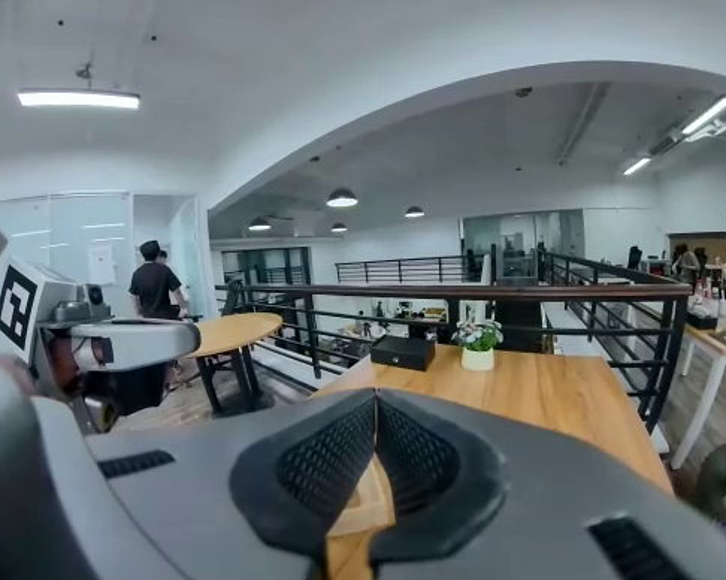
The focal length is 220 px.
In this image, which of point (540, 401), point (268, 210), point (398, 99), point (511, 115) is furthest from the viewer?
point (268, 210)

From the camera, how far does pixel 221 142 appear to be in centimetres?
258.4

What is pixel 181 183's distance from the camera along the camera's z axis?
2.63 metres

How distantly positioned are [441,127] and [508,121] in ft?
4.07

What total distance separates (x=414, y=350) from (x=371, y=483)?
56.6 cm

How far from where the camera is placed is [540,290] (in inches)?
37.18

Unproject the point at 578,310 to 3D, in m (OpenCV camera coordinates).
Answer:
(3.228, 0.336, 2.559)

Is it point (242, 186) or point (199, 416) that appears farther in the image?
point (242, 186)

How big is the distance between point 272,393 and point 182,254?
118.17 inches

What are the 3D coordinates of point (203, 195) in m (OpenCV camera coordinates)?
(-2.400, -1.389, 2.883)

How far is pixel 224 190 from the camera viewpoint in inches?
103.38

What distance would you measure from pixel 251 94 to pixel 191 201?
1.79 m

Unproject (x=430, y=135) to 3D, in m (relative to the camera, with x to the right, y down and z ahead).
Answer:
(1.258, -2.949, 3.661)

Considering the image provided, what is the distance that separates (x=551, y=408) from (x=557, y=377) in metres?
0.19

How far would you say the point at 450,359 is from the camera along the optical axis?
894 mm

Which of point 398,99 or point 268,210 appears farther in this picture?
point 268,210

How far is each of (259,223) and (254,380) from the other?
4.44 metres

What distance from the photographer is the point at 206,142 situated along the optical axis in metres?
2.82

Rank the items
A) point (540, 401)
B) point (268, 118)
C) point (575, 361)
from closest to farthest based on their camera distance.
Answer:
point (540, 401) < point (575, 361) < point (268, 118)

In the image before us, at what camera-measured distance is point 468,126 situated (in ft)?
10.73

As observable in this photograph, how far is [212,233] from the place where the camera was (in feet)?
17.11

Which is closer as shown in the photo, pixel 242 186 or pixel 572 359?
pixel 572 359

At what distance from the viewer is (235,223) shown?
18.186 ft
